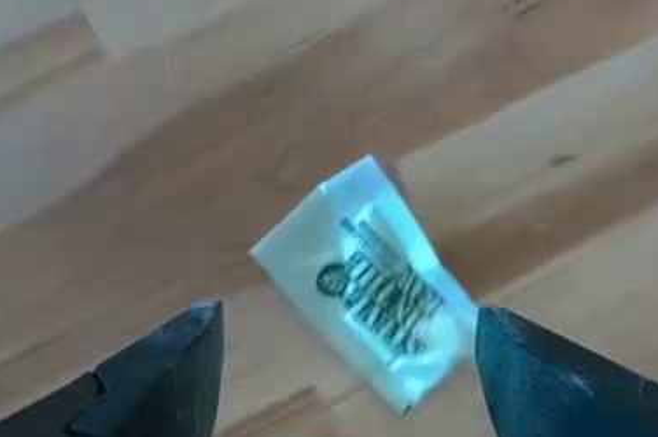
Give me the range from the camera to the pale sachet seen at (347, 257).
Approx. 0.135 m.
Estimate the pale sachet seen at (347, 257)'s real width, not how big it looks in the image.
Approx. 0.034 m.
